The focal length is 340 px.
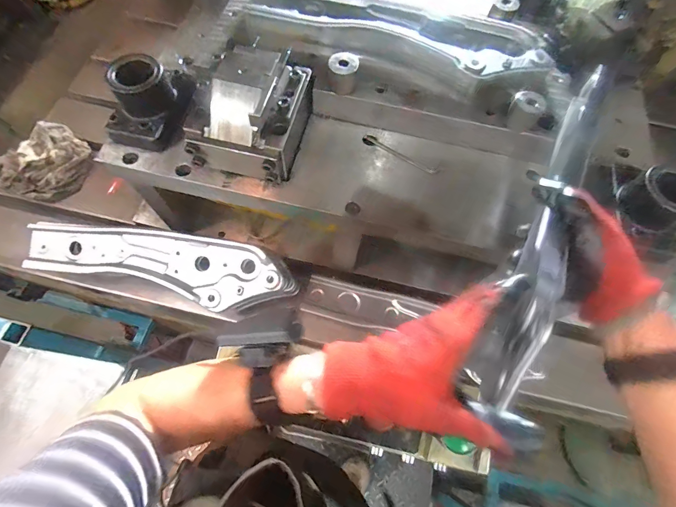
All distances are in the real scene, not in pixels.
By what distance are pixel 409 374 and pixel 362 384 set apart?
0.117 feet

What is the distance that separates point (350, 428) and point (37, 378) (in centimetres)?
94.3

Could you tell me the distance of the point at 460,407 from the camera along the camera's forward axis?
0.239 meters

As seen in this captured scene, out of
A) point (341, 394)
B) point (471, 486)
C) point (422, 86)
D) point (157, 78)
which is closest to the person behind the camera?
point (341, 394)

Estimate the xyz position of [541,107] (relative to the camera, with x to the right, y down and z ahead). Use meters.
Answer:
(0.265, -0.189, 0.445)

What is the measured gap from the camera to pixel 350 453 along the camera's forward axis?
1.190 meters

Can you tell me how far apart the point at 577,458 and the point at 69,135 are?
2.046m

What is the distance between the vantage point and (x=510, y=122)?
1.513 feet

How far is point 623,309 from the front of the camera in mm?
289

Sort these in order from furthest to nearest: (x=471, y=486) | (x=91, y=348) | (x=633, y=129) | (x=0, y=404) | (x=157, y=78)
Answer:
(x=471, y=486)
(x=0, y=404)
(x=91, y=348)
(x=633, y=129)
(x=157, y=78)

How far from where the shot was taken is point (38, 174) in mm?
683

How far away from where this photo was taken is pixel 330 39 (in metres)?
0.503

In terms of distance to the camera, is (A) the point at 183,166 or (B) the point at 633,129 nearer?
(A) the point at 183,166

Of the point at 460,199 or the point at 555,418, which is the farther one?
the point at 555,418

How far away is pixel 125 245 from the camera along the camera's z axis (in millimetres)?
567

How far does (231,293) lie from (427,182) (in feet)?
1.131

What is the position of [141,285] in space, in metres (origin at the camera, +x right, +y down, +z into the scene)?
(-0.371, 0.060, 0.650)

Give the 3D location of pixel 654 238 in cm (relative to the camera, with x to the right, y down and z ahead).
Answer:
(40.1, -1.9, 43.4)

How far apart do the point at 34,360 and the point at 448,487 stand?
1.536m

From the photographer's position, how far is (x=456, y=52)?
48.3 cm

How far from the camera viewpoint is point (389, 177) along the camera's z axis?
51.2 centimetres

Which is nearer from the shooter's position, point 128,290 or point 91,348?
point 128,290

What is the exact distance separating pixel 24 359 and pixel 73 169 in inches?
24.21
